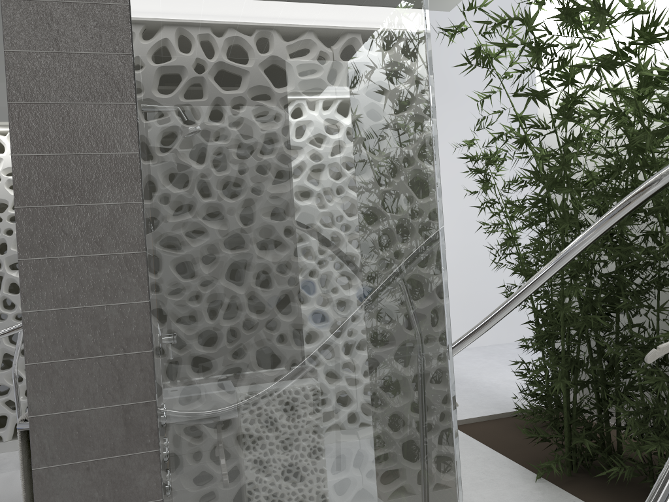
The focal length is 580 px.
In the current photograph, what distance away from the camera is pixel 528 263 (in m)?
4.92

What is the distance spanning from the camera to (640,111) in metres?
3.49

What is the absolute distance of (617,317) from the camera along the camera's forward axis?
431cm

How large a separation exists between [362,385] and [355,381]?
0.03 m

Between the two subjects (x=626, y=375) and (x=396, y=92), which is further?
(x=626, y=375)

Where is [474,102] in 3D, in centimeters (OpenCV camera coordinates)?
(233, -247, 965)

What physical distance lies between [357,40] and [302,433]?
1171mm

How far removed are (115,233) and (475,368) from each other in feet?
23.0

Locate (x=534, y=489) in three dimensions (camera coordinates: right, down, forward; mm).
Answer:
(1367, 1630, 3956)

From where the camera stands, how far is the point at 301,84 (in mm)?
1688

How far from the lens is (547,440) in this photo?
451 centimetres

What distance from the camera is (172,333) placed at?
1.57 meters

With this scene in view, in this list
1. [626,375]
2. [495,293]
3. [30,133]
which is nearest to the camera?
[30,133]

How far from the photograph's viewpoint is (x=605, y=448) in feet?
14.4

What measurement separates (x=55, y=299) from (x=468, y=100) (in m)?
9.03

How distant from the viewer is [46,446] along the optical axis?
1.48m

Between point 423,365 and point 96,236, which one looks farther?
point 423,365

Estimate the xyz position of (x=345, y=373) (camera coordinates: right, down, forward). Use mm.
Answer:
(34, 361, 1706)

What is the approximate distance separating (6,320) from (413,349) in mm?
5178

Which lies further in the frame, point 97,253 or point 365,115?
point 365,115

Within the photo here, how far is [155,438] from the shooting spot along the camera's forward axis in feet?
5.10

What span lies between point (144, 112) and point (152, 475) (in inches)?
38.3

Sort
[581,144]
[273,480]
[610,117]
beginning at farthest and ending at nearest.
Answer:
[610,117] → [581,144] → [273,480]
